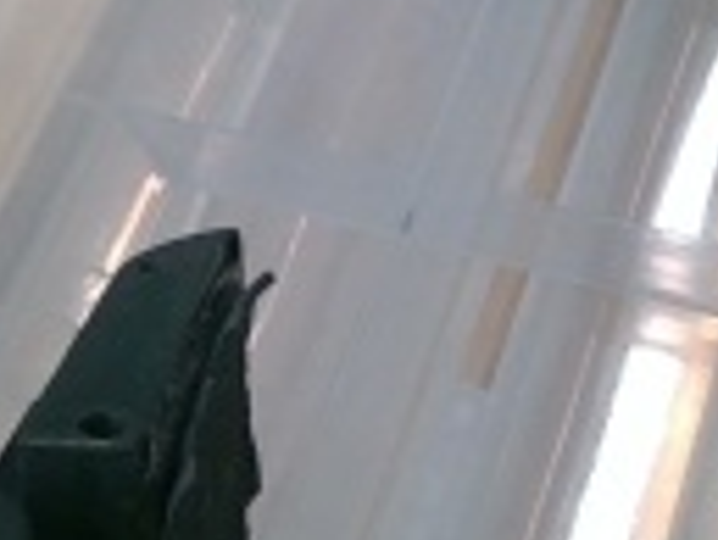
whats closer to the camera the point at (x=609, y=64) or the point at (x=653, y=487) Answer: The point at (x=653, y=487).
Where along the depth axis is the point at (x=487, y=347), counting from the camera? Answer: 0.341 metres.
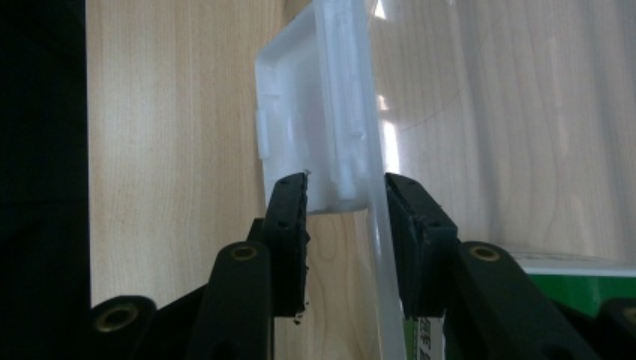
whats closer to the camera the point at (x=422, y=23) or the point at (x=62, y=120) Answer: The point at (x=422, y=23).
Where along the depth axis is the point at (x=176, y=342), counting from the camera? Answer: 0.061 metres.
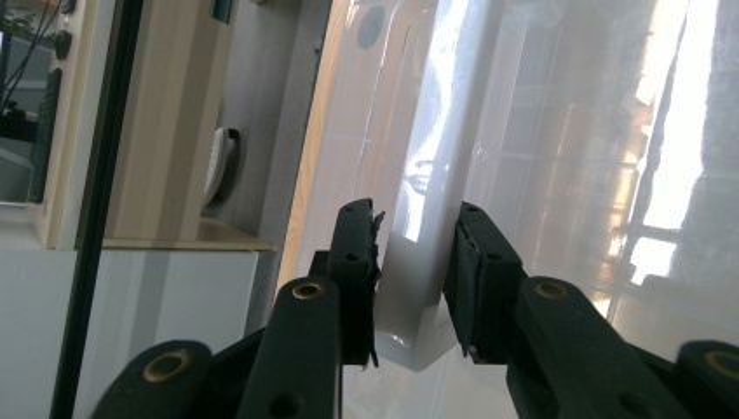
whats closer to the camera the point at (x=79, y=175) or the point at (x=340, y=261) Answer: The point at (x=340, y=261).
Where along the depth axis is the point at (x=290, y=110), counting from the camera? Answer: 1.605 metres.
